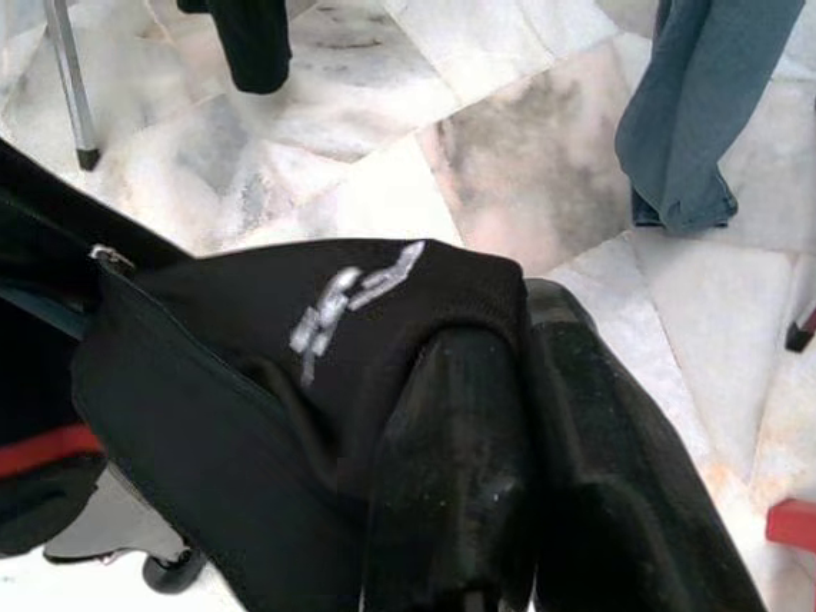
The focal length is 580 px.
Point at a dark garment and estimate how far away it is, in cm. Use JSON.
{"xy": [719, 49], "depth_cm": 42.9}
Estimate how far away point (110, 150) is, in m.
0.87
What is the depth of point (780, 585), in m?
0.64
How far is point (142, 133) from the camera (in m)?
0.89
